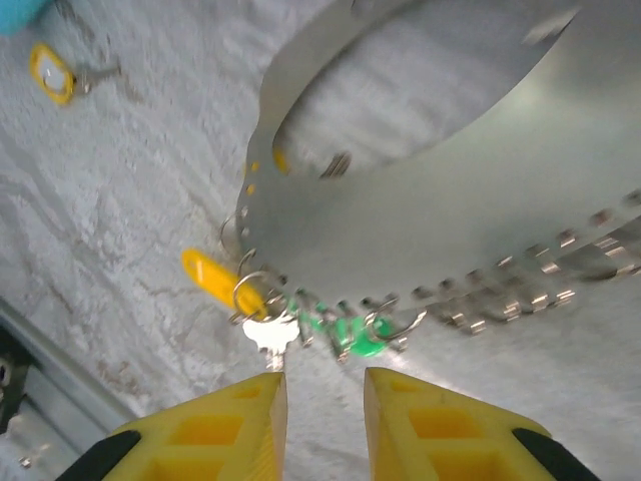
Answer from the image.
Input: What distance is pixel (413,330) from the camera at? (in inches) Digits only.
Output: 5.9
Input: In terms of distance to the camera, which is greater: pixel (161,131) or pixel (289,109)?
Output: pixel (161,131)
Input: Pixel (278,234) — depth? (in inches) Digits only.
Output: 6.9
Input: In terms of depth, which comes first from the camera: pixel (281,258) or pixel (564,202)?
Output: pixel (564,202)
